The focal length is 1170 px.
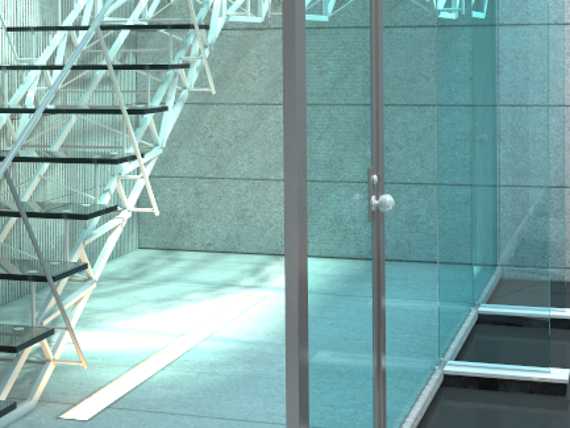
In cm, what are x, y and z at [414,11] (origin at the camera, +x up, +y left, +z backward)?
(63, -40, -362)

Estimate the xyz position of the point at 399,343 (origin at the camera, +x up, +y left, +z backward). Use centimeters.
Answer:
(-37, -33, -350)

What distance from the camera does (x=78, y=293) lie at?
3.97 m

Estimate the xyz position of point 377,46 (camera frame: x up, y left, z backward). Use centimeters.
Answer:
(45, -25, -309)

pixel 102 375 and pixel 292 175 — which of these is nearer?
pixel 292 175

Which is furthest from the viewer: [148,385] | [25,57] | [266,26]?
[266,26]

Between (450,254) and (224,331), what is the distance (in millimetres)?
1039

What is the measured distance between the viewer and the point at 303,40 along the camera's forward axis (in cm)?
238

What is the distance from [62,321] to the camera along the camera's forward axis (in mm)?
4852

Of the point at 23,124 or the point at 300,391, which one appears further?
the point at 23,124

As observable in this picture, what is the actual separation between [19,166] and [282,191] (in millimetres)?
1571

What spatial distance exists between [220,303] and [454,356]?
4.35 ft

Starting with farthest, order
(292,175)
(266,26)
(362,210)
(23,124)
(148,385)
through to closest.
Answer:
(266,26), (23,124), (148,385), (362,210), (292,175)

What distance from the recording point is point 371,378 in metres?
3.15

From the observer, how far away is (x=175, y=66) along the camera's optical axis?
4.48 metres

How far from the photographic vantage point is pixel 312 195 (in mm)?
2524

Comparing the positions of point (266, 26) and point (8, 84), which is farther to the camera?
point (266, 26)

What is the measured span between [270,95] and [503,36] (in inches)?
93.5

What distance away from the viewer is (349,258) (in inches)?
113

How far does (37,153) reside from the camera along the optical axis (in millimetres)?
4228

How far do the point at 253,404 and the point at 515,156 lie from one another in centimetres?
122

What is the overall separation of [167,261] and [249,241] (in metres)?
0.47

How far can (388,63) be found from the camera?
3.26 meters
